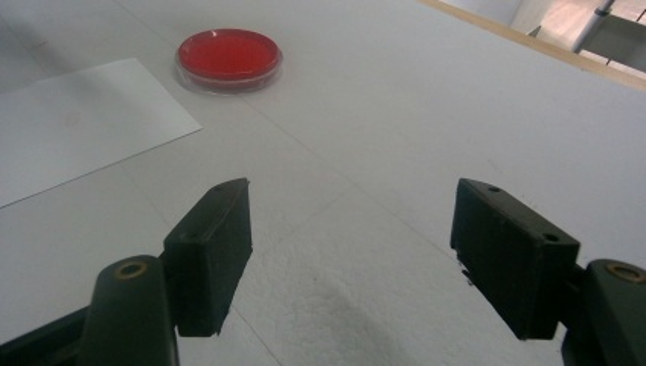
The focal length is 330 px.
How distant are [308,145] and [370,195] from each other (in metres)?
0.053

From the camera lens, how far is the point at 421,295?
151 millimetres

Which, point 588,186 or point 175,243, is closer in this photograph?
point 175,243

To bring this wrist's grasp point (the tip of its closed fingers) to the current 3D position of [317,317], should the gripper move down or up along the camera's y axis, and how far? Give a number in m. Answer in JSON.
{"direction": "down", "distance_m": 0.051}

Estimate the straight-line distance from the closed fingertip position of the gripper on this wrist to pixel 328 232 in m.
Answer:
0.060

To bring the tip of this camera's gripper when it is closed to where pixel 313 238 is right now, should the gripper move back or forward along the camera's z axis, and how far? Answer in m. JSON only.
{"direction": "forward", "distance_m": 0.053}

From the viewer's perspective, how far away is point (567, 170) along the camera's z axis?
222 mm

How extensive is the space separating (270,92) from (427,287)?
17.3 centimetres

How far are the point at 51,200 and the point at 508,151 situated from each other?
0.900 ft

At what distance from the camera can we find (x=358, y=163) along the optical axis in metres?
0.205

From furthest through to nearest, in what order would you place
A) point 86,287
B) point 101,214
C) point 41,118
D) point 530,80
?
point 530,80
point 41,118
point 101,214
point 86,287

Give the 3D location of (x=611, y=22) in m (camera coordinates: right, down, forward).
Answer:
(1.088, -0.602, 1.240)

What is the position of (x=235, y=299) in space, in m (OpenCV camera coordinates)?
(-0.037, 0.050, 0.141)

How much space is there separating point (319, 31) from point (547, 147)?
226 mm

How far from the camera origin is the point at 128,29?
291mm

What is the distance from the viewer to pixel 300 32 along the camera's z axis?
1.055ft

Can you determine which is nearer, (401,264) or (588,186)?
(401,264)

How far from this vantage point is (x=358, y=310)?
0.144 meters

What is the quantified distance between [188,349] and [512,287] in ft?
0.376

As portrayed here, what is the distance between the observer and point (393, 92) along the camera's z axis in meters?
0.265

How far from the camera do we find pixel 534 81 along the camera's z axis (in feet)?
0.987

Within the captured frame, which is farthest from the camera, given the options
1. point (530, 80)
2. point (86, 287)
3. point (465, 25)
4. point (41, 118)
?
point (465, 25)

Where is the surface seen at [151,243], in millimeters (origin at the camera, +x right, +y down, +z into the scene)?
(-80, 28, 154)

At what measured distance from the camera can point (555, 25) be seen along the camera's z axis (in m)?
2.180

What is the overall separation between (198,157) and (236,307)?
0.095 metres

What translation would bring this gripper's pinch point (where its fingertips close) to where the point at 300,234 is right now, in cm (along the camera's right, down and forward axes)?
(-2.0, 1.9, 5.4)

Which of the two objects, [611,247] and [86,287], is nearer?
[86,287]
